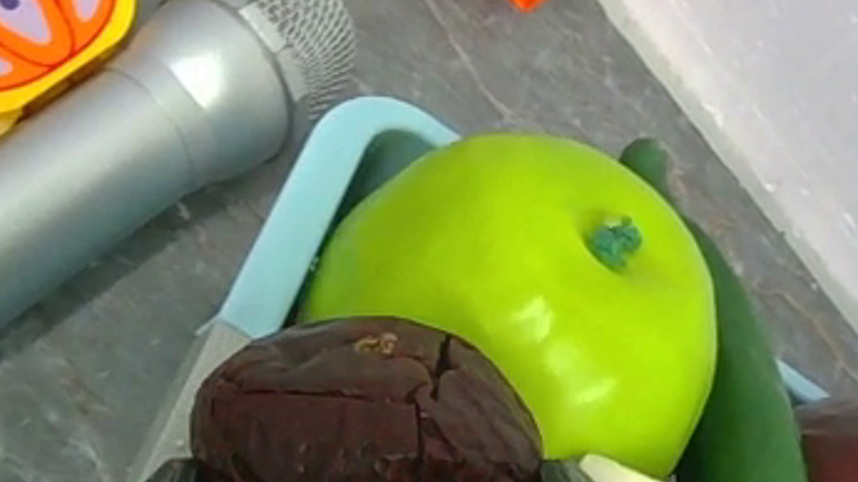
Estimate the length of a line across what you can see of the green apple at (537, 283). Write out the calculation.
Actual size ≈ 6.8 cm
Endpoints: (376, 191), (709, 381)
Apparent size = √((709 - 376)² + (381 - 191)²) = 383 px
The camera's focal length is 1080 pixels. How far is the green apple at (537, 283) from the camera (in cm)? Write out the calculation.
Depth = focal length × actual size / apparent size = 1080 × 6.8 / 383 = 19.2 cm
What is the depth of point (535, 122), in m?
0.36
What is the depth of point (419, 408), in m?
0.14
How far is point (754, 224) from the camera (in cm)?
40.1
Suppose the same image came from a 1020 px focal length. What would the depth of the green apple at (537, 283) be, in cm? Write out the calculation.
Depth = focal length × actual size / apparent size = 1020 × 6.8 / 383 = 18.1 cm
